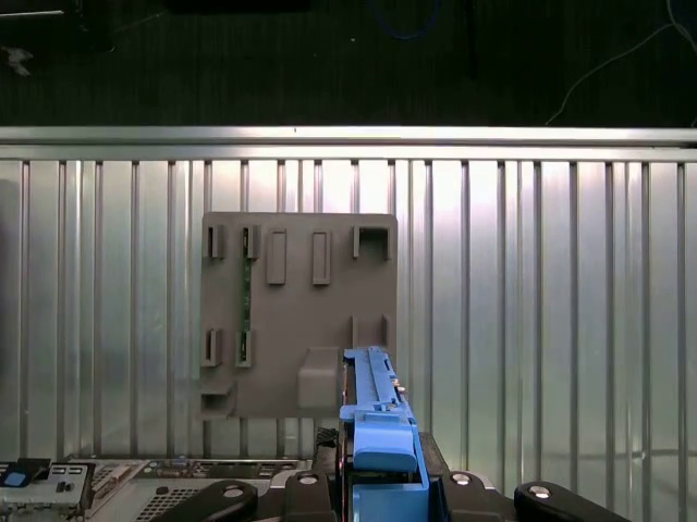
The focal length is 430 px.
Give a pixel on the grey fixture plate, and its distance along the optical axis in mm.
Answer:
[295, 315], 451 mm

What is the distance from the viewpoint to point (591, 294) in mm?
469

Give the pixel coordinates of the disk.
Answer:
[376,404]

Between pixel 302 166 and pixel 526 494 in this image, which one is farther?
pixel 302 166

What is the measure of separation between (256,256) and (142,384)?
189 millimetres

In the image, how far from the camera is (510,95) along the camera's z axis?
4.225ft

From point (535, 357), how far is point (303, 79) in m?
1.096

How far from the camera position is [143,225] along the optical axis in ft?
1.515

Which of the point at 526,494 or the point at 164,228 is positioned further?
the point at 164,228

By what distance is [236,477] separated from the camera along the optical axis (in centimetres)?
40.9

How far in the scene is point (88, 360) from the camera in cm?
46.1

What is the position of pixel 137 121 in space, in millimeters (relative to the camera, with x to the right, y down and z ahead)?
(-630, -434, 1274)

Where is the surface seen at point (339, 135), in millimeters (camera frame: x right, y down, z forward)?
(-11, -141, 462)

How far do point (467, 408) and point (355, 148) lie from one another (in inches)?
12.08

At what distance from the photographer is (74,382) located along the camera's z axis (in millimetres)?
461

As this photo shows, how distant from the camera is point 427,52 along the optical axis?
1.285 metres

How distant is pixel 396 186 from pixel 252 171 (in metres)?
0.157

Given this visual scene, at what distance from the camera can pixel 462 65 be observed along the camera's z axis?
50.65 inches

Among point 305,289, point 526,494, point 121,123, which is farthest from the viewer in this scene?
point 121,123
